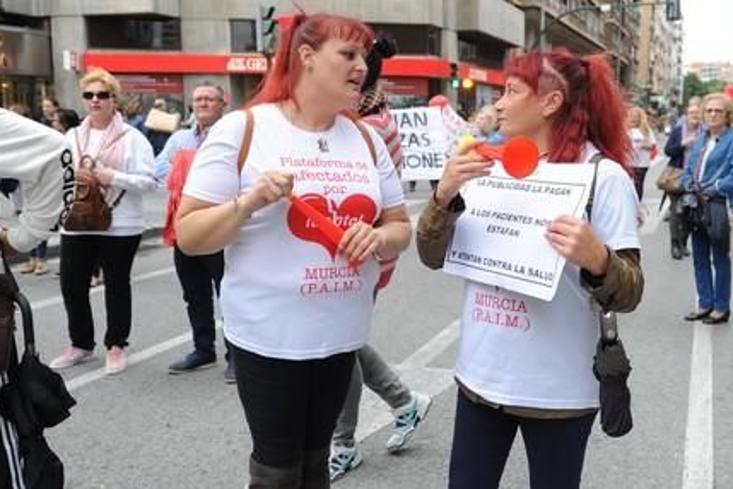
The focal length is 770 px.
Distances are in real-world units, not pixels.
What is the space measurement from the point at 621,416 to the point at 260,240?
1.12 m

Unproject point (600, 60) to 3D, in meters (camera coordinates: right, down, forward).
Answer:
(0.70, -0.55, 2.24)

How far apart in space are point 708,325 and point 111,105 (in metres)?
4.82

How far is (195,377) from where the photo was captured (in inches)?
204

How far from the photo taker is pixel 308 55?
2266mm

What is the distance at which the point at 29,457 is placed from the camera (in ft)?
8.69

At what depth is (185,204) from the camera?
2256 mm

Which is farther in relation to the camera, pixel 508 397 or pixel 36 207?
pixel 36 207

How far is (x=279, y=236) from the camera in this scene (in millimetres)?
2261

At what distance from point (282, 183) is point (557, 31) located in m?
50.8

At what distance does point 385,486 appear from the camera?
352 cm

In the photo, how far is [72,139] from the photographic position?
5.43 metres

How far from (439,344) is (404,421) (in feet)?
6.48

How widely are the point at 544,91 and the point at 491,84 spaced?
126 ft

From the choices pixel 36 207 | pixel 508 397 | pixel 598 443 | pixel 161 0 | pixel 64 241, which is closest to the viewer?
pixel 508 397

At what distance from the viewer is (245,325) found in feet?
7.59

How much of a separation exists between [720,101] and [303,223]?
16.7 ft

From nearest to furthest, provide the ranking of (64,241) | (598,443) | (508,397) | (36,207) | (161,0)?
(508,397)
(36,207)
(598,443)
(64,241)
(161,0)

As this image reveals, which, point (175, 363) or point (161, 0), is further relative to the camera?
point (161, 0)

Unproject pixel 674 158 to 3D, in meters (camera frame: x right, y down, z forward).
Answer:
(4.06, -1.14, 9.80)

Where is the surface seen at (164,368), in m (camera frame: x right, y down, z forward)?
(-1.34, 0.83, 5.40)

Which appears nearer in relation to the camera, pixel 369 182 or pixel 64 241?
pixel 369 182

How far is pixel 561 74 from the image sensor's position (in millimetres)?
2157
